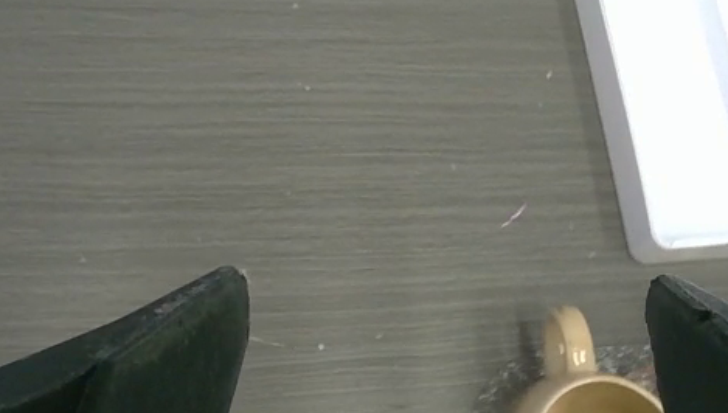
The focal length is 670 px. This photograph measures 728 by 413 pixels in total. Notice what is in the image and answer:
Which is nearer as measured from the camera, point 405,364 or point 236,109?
point 405,364

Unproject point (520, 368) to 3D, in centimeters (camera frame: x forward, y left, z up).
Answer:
(43.1, -10.3, -10.7)

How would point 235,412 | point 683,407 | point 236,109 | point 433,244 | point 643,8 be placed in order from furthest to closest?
point 643,8 → point 236,109 → point 433,244 → point 235,412 → point 683,407

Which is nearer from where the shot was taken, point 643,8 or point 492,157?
point 492,157

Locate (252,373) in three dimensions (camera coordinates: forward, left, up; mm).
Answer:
(427, 67, -103)

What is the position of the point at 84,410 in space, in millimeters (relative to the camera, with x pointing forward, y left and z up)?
(89, 34, -25)

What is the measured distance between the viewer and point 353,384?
1.397 feet

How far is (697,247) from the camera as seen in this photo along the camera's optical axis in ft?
1.39

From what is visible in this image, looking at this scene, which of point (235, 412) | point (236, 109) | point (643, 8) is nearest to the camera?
point (235, 412)

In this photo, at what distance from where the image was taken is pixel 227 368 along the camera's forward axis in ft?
0.46

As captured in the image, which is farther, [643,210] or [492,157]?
[492,157]

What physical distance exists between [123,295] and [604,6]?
395 mm

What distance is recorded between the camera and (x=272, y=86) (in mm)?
499

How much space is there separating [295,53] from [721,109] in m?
0.34

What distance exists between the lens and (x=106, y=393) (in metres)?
0.09

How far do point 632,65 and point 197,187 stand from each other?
1.118ft

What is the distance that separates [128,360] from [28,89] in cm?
44.9

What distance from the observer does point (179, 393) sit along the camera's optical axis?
0.380 ft

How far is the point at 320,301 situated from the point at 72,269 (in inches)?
6.12

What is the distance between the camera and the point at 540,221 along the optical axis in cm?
46.8

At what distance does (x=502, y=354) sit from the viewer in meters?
0.43

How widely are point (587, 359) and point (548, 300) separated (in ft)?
0.31

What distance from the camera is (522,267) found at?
45.5cm
